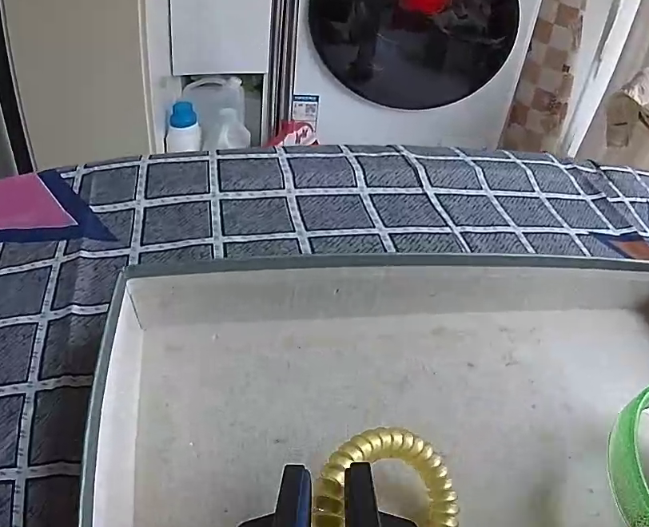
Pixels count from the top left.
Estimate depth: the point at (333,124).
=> 122 cm
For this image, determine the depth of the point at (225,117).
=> 112 cm
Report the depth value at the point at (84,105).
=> 81 cm
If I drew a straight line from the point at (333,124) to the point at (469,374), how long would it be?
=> 110 cm
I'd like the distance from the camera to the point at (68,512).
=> 14 cm
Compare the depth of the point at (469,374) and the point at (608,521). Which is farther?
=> the point at (469,374)
